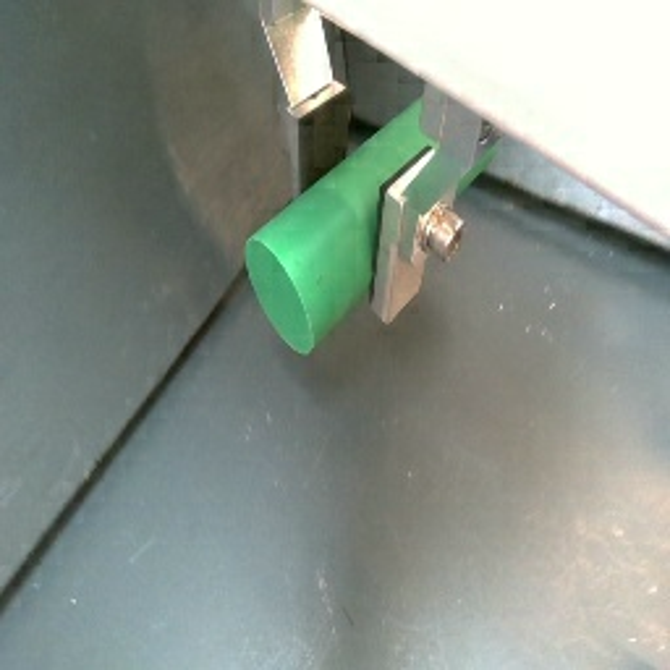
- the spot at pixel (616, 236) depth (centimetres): 20.1
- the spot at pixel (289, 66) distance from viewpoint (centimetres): 12.9
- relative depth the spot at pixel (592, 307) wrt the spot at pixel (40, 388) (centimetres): 4.5
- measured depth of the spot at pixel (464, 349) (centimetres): 18.0
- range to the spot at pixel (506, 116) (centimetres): 6.9
